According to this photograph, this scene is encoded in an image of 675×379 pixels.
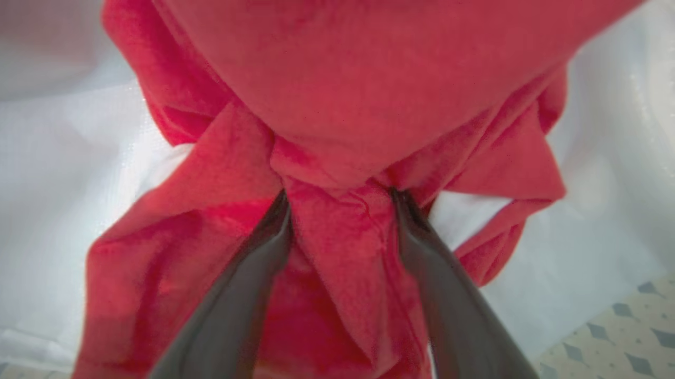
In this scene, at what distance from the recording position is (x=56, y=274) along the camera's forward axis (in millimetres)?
101
